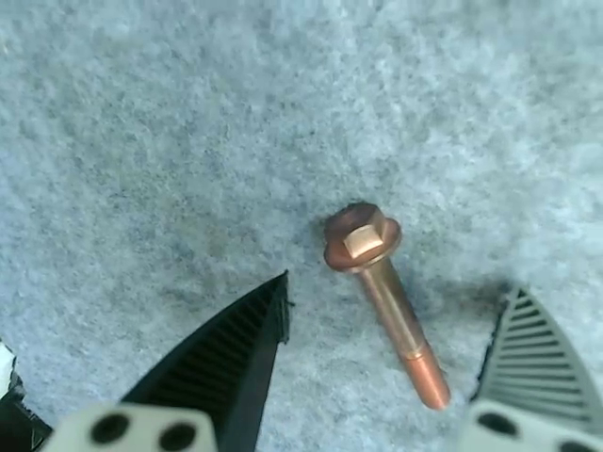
### how far is it the grey carpet at 142,141 to the surface at 287,76
A rough figure will do.
5 centimeters

### How far does the camera sit from the grey carpet at 142,141? A rough figure will do.
12 centimeters

### How much more distant than the surface at 287,76 is the surface at 210,193? A rough figure will do.
2 centimeters

### How far into the scene is the surface at 431,340, counting from the camera? A rough figure will do.
13 centimeters

### From this vantage point, how far off is the surface at 230,418? A rough figure will do.
8 centimeters

